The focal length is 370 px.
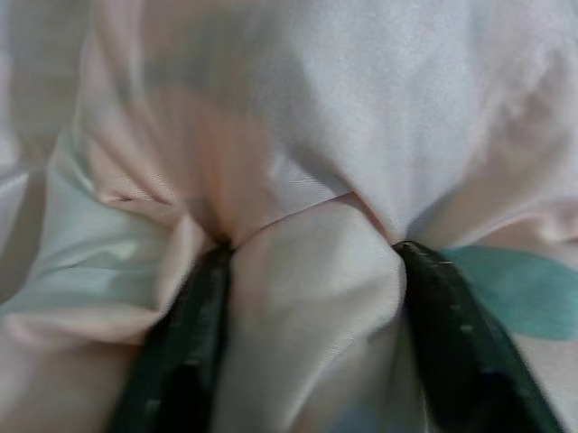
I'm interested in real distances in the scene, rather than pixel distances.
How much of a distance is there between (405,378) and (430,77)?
0.065m

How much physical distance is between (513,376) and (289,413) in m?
0.039

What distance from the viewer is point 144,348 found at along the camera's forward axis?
0.216 feet

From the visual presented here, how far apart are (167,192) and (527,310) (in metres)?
0.095

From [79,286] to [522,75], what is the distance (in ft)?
0.366

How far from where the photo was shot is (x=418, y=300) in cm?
8.2

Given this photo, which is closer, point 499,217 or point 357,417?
point 357,417

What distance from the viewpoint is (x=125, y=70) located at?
86 millimetres

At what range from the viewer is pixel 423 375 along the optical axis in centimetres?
7.9

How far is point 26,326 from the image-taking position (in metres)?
0.069

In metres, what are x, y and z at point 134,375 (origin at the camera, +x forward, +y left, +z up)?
(0.062, 0.027, -0.027)

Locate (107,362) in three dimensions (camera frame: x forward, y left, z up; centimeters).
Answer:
(7.1, 3.6, -2.9)

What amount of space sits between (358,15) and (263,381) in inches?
2.75

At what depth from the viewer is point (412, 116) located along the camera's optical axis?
79 millimetres

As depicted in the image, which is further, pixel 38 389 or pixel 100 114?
pixel 100 114

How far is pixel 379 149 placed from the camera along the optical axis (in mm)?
79

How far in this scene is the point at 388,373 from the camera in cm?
7.8

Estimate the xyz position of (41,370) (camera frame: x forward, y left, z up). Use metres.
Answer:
(0.070, 0.048, -0.030)

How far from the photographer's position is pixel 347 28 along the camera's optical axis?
67 mm
